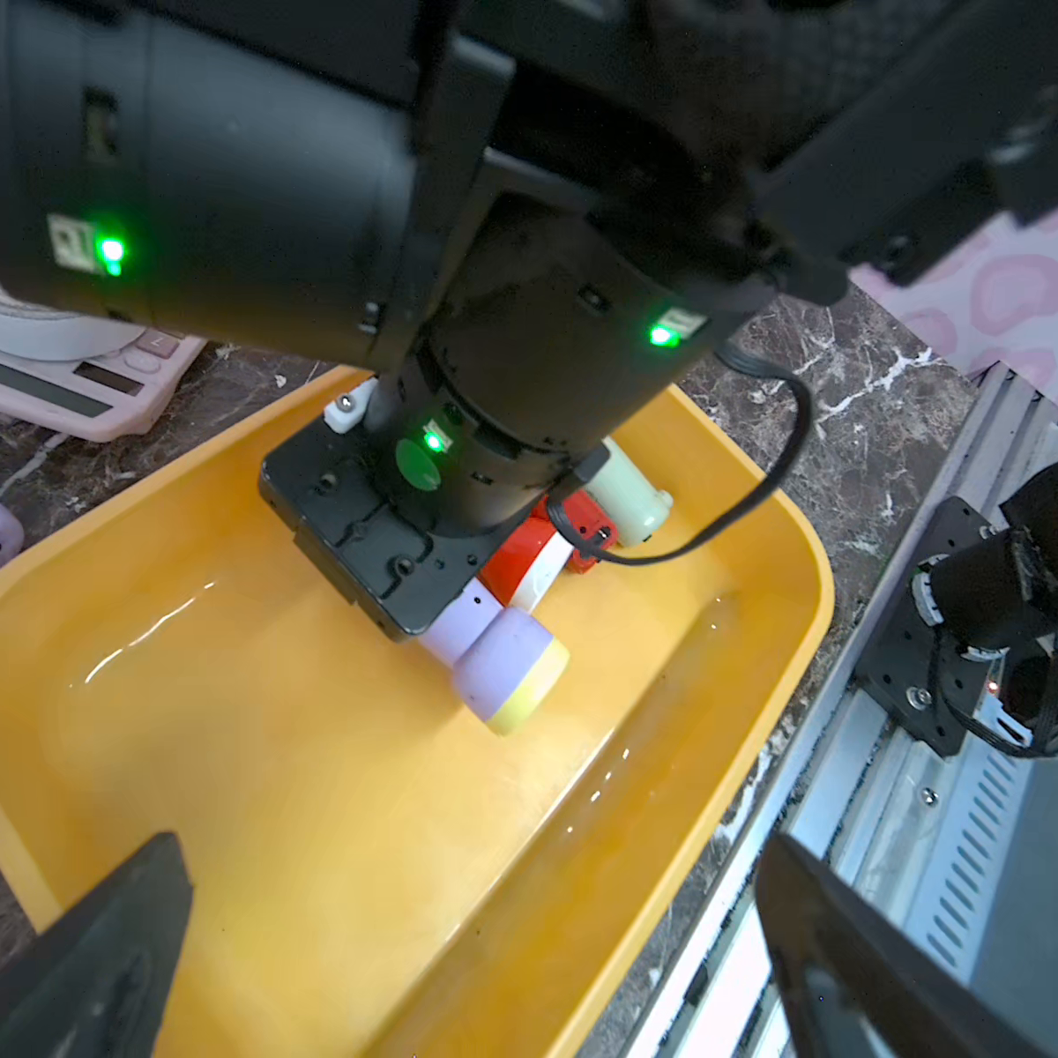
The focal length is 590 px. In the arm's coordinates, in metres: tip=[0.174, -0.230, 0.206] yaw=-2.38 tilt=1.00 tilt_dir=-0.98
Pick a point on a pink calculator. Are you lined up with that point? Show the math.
Pink calculator: at (35, 376)
Where the gripper would land, going straight down: (360, 872)
Error right in the picture ≈ -0.179 m
Error up in the picture ≈ 0.202 m
Picture right, in the arm's axes = (cos(yaw), sin(yaw)) = (cos(-2.38), sin(-2.38)) = (-0.724, -0.690)
Picture up, in the arm's axes = (-sin(yaw), cos(yaw)) = (0.690, -0.724)
Move = error right × picture right + error up × picture up = -0.179 × (-0.724, -0.690) + 0.202 × (0.690, -0.724) = (0.269, -0.023) m
New position = tip + move = (0.174, -0.230) + (0.269, -0.023) = (0.443, -0.253) m
Distance to move = √(0.269² + (-0.023)²) = 0.270 m
Lined up (within 0.02 m)? 0.270 ≥ 0.02, so no
